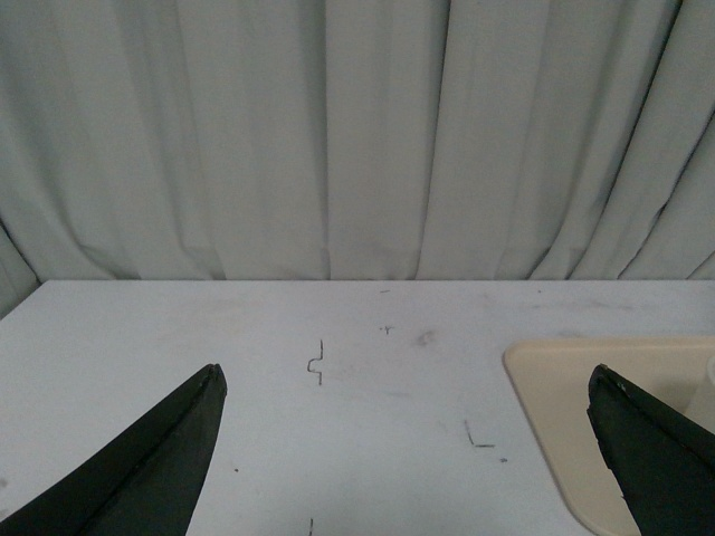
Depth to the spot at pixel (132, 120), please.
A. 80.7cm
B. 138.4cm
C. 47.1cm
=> C
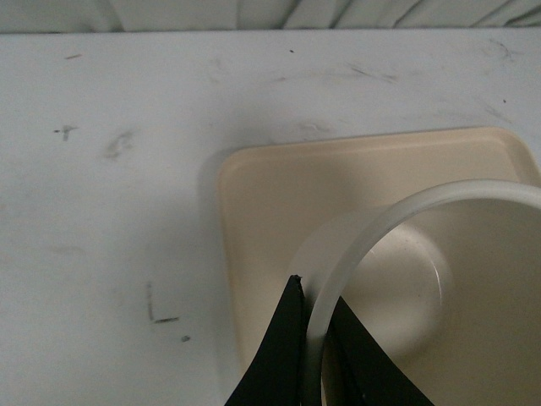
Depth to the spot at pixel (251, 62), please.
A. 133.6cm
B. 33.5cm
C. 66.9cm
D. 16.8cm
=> B
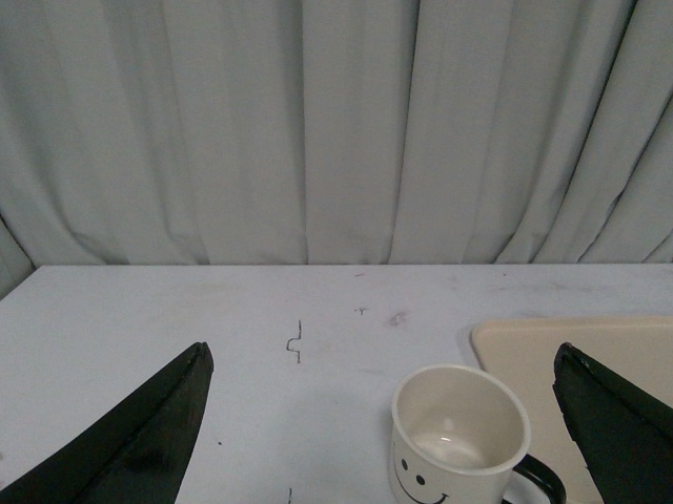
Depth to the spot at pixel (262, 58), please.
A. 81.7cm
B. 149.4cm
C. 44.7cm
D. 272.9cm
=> C
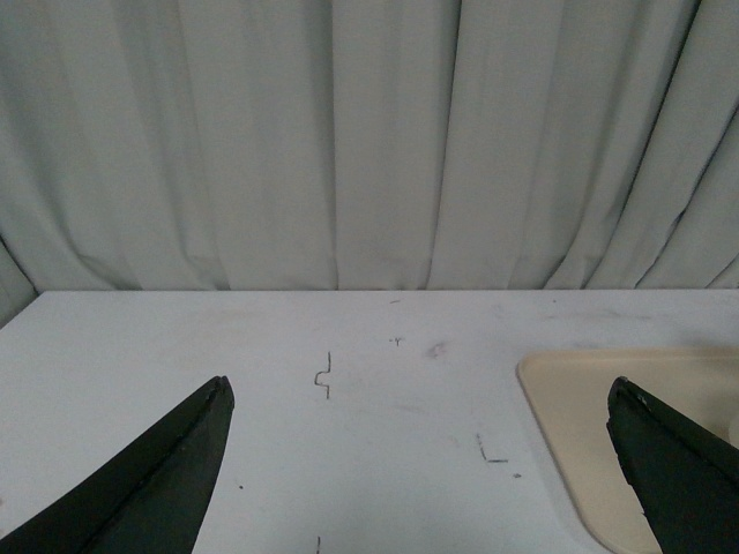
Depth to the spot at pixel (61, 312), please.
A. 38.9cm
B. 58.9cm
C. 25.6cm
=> B
